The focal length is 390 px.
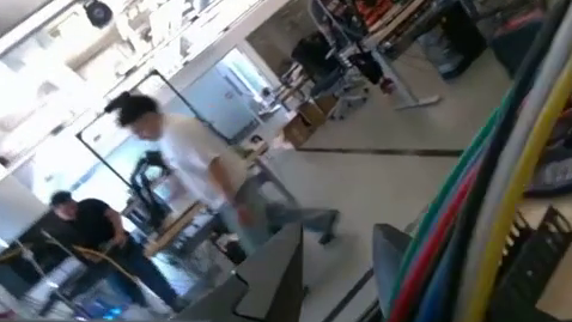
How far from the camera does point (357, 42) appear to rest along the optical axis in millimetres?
3850

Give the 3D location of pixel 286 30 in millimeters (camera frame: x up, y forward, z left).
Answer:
(1639, 4927, -13)

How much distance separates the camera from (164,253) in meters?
3.369

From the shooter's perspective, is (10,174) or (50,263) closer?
(50,263)

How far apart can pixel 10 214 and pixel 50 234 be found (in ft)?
7.091

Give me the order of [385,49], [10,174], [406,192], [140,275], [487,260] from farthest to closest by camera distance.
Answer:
[10,174] > [385,49] > [140,275] > [406,192] > [487,260]

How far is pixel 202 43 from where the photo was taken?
4833 mm

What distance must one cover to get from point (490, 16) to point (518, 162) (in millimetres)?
4726

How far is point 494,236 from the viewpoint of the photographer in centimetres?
5.9

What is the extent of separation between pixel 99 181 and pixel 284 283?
15.434ft

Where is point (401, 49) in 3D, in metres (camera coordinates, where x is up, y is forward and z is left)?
(1.134, 3.919, -1.178)

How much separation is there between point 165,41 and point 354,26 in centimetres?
232.8

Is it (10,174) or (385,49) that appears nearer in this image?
(385,49)

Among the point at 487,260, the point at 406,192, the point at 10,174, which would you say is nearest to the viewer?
the point at 487,260

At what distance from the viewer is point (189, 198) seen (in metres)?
3.095

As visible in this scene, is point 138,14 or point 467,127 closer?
point 467,127

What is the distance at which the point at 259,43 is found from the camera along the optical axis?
4.907 meters

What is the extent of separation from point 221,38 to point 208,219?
8.274ft

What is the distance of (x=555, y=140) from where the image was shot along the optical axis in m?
0.505

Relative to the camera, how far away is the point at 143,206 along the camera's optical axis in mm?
3438

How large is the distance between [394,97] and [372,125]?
0.388 m

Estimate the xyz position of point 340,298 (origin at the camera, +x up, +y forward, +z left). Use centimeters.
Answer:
(-80.3, 222.5, -31.9)

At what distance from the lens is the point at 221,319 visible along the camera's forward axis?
0.057 m
